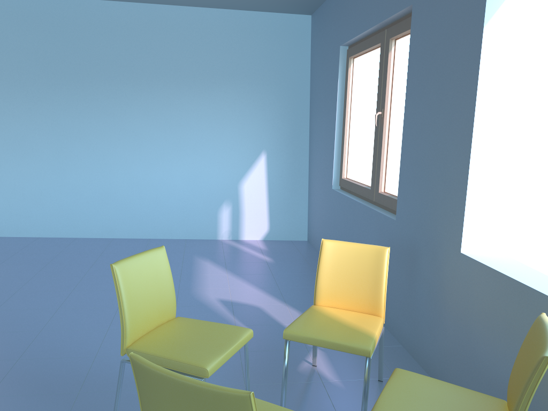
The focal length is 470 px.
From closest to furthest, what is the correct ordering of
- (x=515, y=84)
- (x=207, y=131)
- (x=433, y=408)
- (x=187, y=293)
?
(x=433, y=408) < (x=515, y=84) < (x=187, y=293) < (x=207, y=131)

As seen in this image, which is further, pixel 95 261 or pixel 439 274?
pixel 95 261

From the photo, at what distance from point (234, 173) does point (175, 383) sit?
4.23m

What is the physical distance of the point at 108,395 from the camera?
7.22ft

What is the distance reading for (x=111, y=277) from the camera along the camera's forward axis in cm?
386

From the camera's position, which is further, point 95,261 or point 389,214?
point 95,261

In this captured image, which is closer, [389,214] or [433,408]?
[433,408]

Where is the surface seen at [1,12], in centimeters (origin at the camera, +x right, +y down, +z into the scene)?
(-277, -196, 482)

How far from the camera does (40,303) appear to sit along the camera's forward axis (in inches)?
129

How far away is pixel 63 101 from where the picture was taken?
4.94 m

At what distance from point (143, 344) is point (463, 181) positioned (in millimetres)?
1566

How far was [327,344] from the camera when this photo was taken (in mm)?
1996

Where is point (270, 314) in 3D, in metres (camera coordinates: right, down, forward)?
(-0.02, 0.74, 3.22)

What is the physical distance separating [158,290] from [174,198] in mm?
3155

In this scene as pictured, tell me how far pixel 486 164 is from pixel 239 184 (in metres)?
3.38

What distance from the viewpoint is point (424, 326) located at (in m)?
2.54

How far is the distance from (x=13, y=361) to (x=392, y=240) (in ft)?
7.35

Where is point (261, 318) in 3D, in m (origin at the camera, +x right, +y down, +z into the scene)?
(-0.08, 0.75, 3.14)

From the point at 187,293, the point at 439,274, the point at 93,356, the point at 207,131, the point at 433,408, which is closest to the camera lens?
the point at 433,408

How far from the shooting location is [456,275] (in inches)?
87.5

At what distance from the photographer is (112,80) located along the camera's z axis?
16.4ft

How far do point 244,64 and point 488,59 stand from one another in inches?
138

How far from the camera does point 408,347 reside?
8.98ft
